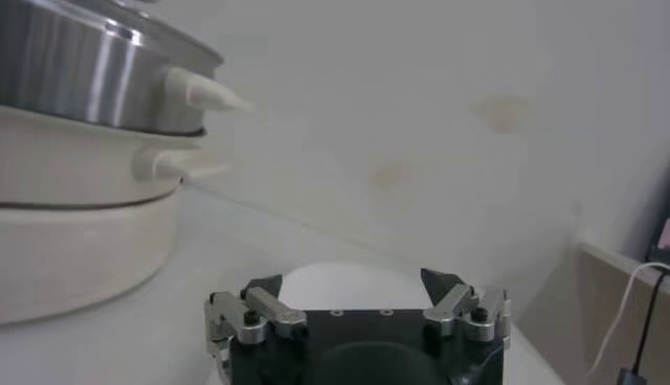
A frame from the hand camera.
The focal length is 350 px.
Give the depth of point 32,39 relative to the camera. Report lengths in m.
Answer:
0.178 m.
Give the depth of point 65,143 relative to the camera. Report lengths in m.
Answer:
0.205 m.
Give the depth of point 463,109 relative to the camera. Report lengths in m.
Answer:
0.620 m.
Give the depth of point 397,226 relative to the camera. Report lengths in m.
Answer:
0.664 m.
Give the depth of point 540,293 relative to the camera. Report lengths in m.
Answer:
0.696 m.
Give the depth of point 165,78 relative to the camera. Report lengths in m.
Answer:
0.244 m.
